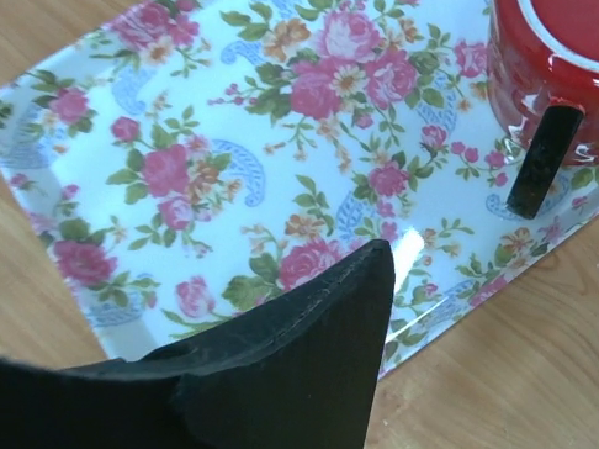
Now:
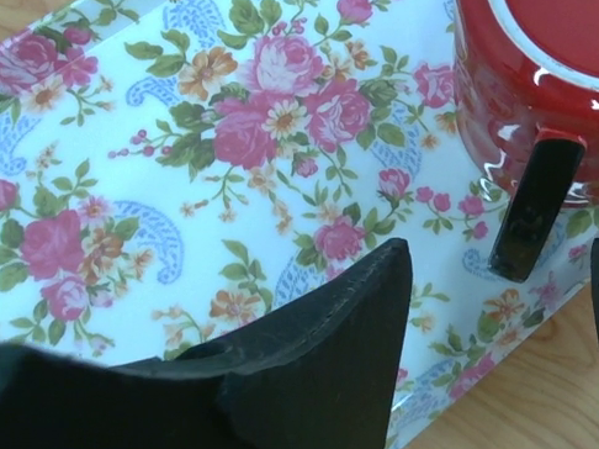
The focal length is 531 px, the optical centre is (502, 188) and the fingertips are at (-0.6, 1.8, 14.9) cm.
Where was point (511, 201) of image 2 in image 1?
[525, 155]
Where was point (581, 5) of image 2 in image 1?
[587, 5]
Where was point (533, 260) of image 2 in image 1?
[539, 200]
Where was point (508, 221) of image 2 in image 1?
[522, 170]
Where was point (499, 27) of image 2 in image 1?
[524, 19]
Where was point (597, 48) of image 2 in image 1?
[598, 39]
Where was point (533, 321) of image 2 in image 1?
[538, 251]
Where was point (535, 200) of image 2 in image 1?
[544, 154]
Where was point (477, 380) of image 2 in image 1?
[492, 294]
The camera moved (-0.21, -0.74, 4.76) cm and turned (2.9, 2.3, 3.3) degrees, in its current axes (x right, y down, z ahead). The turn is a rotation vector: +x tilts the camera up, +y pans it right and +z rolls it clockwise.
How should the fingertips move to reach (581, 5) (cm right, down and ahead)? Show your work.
In image 1: (587, 5)
Lens distortion: small
Without the rotation = (587, 5) rotated by (-2.9, -2.3, -3.3) degrees = (554, 32)
Parallax in x = 554 - 581 = -27 px
Pixels from centre = 554 - 502 = 52 px
Depth = (focal length * move right - pixels from centre * move ahead) / parallax = (531 * (-0.21) - 52 * 4.76) / (-27) = (-111.51 - 247.52) / (-27) = -359.03 / (-27) = 13.3 cm
Right of the camera = (x - centre x) * depth / focal length = (581 - 502) * 13.3 / 531 = 2.0 cm
Down from the camera = (y - centre y) * depth / focal length = (5 - 188) * 13.3 / 531 = -4.6 cm
Offset = (right, down, depth) - fingertips = (2.0, -4.6, 13.3) - (-0.6, 1.8, 14.9) = (2.6, -6.4, -1.6) cm
Between the fingers? no
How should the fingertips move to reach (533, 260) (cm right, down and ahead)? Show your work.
In image 1: (539, 200)
Lens distortion: small
Without the rotation = (539, 200) rotated by (-2.9, -2.3, -3.3) degrees = (519, 225)
Parallax in y = 225 - 260 = -35 px
Pixels from centre = 225 - 188 = 37 px
Depth = (focal length * move down - pixels from centre * move ahead) / parallax = (531 * (-0.74) - 37 * 4.76) / (-35) = (-392.94 - 176.12) / (-35) = -569.06 / (-35) = 16.3 cm
Right of the camera = (x - centre x) * depth / focal length = (533 - 502) * 16.3 / 531 = 1.0 cm
Down from the camera = (y - centre y) * depth / focal length = (260 - 188) * 16.3 / 531 = 2.2 cm
Offset = (right, down, depth) - fingertips = (1.0, 2.2, 16.3) - (-0.6, 1.8, 14.9) = (1.6, 0.4, 1.4) cm
Between the fingers? maybe
